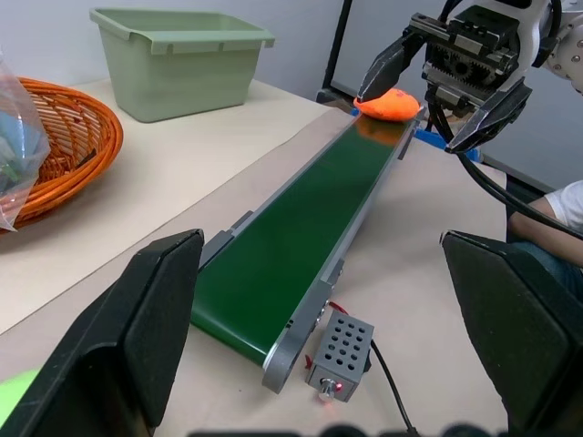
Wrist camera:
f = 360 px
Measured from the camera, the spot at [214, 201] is 44.8 centimetres away.
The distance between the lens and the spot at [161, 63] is 52.3 centimetres.
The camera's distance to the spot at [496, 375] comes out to 7.7 centimetres.
